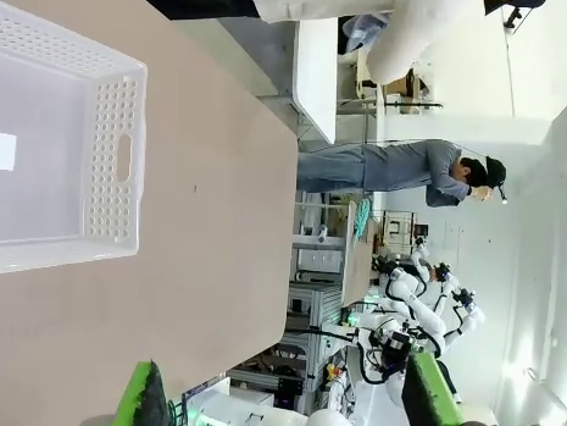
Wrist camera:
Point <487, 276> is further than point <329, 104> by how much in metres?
about 2.85 metres
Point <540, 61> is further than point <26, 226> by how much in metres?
about 3.18 metres
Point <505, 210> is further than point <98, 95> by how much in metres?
about 4.06 metres
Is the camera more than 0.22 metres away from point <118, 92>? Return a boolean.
true
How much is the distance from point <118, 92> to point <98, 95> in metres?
about 0.03 metres
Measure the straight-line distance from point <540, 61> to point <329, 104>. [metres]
about 3.14 metres
